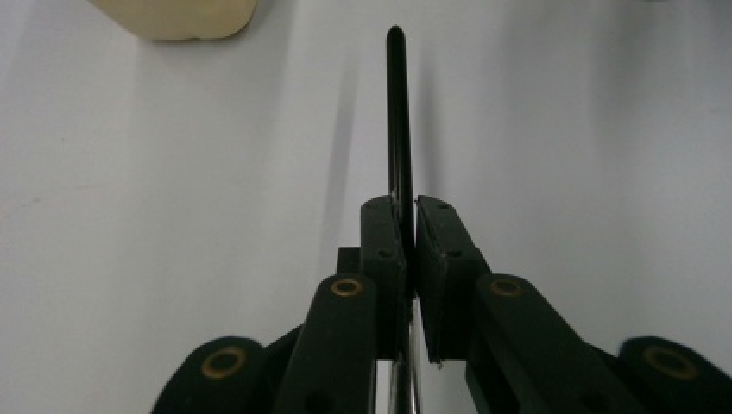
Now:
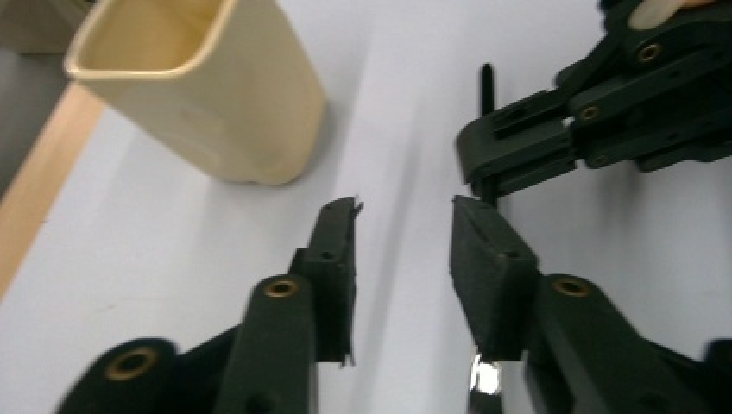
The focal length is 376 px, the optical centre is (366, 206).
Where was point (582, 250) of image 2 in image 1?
[581, 82]
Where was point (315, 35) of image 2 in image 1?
out of view
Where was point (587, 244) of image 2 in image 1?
[587, 73]
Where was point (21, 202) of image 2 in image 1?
out of view
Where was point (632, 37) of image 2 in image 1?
moved
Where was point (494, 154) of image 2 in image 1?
moved
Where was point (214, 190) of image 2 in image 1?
[144, 54]
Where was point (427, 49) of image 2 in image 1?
out of view
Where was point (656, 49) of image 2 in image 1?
moved
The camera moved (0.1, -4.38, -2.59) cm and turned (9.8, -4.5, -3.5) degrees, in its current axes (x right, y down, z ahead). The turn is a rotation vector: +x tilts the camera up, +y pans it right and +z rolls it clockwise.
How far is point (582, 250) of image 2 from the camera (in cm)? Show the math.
In image 1: (581, 82)
Lens distortion: small
With the camera's turn undone = (581, 82) rotated by (-9.8, 4.5, 3.5) degrees = (618, 160)
Parallax in y = 160 - 250 = -90 px
Pixels from centre = 160 - 206 = -46 px
Depth = (focal length * move down - pixels from centre * move ahead) / parallax = (376 * (-4.38) - (-46) * (-2.59)) / (-90) = (-1646.88 - 119.14) / (-90) = -1766.02 / (-90) = 19.6 cm
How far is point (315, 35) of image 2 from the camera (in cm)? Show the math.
In image 1: out of view, so can't triangulate
Depth ≈ 29.5 cm
